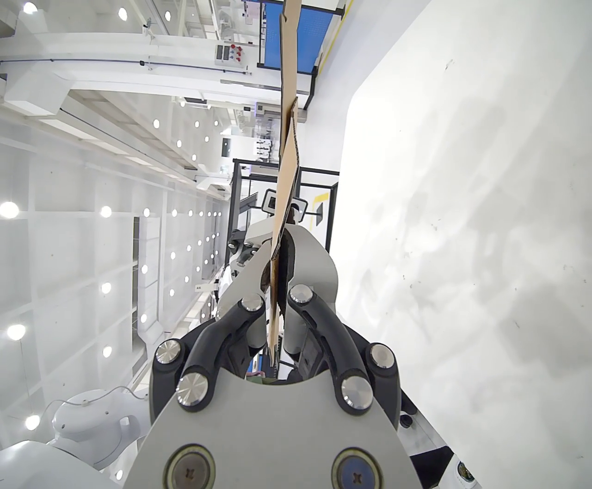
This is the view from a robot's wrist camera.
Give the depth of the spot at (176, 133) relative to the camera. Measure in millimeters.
The camera is 5178mm from the spot at (176, 133).
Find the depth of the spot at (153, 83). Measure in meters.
Around 3.009m.
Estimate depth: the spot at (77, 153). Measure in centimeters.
That's 334.9cm.
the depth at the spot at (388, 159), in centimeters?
About 42.4cm.
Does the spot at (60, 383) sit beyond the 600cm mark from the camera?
no
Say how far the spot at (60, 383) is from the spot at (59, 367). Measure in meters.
Around 0.230m, point to point.
